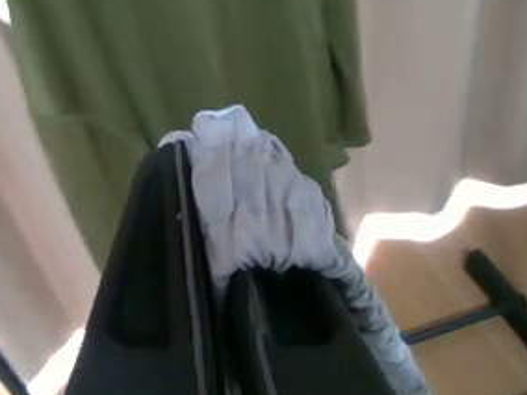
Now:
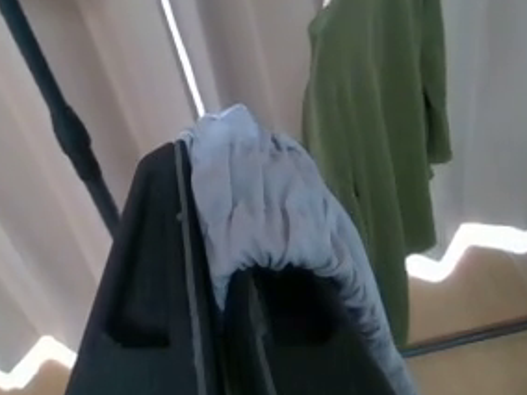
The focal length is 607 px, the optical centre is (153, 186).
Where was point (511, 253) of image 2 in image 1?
[420, 244]
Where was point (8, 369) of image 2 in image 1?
out of view
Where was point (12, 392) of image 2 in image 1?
out of view
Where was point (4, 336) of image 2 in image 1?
out of view
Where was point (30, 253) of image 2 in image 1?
out of view
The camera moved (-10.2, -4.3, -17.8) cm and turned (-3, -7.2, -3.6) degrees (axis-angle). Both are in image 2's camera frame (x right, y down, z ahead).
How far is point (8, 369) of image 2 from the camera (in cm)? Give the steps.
Match in image 1: out of view, so can't triangulate
Depth by eye ≈ 132.5 cm
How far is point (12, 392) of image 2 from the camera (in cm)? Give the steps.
Match in image 1: out of view, so can't triangulate
Depth by eye ≈ 133.9 cm
